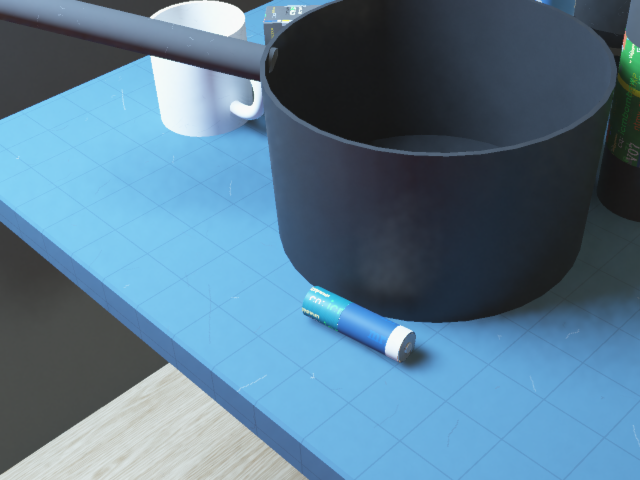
Input: The mug at x=201, y=90 farther than point x=558, y=158 by?
1. 12.5 centimeters 2. 8.2 centimeters 3. 19.2 centimeters 4. 29.4 centimeters
Output: 3
Input: point x=576, y=177 further from lens than the pot at x=411, y=99
1. No 2. Yes
Output: 1
Input: Give me the depth of point x=361, y=147.
1. 91.2 centimeters 2. 45.3 centimeters
Output: 2
Input: Could you estimate how far point x=597, y=426 is from the camera?
1. 45.6 centimeters 2. 21.9 centimeters 3. 94.7 centimeters 4. 196.8 centimeters
Output: 1
Input: How far back from the lens is the battery at x=359, y=324?
1. 24.5 centimeters 2. 204.4 centimeters 3. 100.7 centimeters 4. 49.6 centimeters
Output: 4
Input: For the log: distance between the pot at x=411, y=99 and the mug at x=201, y=90?
1. 3.2 centimeters 2. 6.9 centimeters 3. 15.0 centimeters
Output: 3
Input: Give me the depth of point x=583, y=330.
1. 93.7 centimeters 2. 50.8 centimeters 3. 27.6 centimeters
Output: 2
Input: Estimate the distance between the camera and point x=278, y=209.
1. 55.7 centimeters 2. 102.2 centimeters
Output: 1
